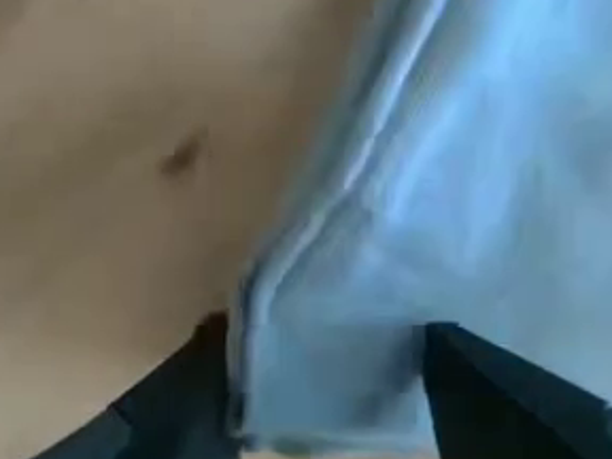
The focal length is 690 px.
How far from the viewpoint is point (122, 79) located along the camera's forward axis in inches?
3.13

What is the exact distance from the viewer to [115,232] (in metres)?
0.087

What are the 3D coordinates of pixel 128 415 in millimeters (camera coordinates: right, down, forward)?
(-19, 20, 71)

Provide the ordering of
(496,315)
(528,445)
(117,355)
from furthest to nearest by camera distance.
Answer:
(496,315), (117,355), (528,445)

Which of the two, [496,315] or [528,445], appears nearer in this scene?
[528,445]

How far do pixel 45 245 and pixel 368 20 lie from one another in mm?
50

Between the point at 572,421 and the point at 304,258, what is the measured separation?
0.042 m

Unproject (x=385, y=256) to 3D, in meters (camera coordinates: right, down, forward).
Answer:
(0.012, 0.004, 0.104)

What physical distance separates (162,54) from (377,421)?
0.068 m

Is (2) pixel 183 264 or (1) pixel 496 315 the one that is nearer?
(2) pixel 183 264

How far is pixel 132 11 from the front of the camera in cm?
7.7

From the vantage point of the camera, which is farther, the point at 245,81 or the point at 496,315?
the point at 496,315

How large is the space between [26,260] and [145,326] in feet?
0.060

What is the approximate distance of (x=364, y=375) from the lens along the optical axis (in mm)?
110

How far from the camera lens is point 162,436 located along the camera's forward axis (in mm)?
67

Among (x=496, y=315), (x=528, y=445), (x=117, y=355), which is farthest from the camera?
(x=496, y=315)

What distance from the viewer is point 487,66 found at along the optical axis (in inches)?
3.96

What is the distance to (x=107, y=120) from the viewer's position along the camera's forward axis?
0.081m

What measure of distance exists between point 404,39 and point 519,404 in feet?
0.162

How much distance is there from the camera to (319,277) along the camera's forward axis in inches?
3.97

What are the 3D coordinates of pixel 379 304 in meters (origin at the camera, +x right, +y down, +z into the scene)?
(0.011, 0.012, 0.107)

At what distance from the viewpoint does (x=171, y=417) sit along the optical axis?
0.233 feet
